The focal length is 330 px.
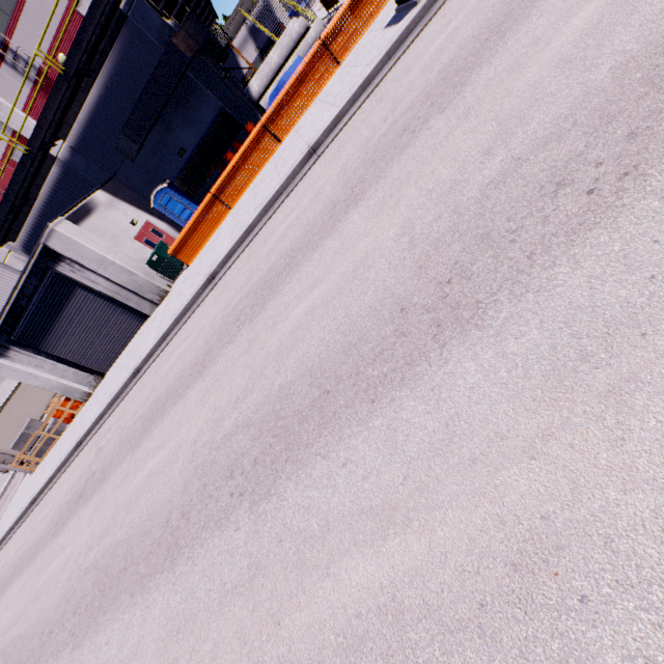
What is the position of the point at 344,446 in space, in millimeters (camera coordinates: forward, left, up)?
(3314, -129, -1145)

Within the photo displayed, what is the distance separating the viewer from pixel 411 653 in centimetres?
208

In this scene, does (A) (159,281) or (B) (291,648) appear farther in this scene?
(A) (159,281)

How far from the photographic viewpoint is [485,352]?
270cm

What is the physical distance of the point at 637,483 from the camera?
1.72 meters

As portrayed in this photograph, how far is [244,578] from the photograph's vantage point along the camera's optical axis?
3.45 m

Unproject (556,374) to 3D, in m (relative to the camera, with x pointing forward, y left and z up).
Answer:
(2.24, -1.52, -0.28)

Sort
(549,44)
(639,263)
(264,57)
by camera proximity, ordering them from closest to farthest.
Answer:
1. (639,263)
2. (549,44)
3. (264,57)

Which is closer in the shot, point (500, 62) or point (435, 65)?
point (500, 62)

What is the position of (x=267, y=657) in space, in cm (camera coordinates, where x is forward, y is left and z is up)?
(281, 55, -275)

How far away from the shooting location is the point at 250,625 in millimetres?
3102

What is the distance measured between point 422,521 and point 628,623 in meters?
1.13

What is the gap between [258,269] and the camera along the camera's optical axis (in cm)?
818

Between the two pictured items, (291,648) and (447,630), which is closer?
(447,630)

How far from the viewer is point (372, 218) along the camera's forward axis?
517cm

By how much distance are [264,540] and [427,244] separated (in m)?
3.74

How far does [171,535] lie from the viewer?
4977 millimetres

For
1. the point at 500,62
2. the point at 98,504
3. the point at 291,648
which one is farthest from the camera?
the point at 98,504

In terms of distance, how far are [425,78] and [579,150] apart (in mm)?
4650

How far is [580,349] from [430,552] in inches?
67.3

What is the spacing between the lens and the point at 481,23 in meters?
5.69

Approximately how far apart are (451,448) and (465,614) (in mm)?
971

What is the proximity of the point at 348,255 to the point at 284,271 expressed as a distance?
206 cm
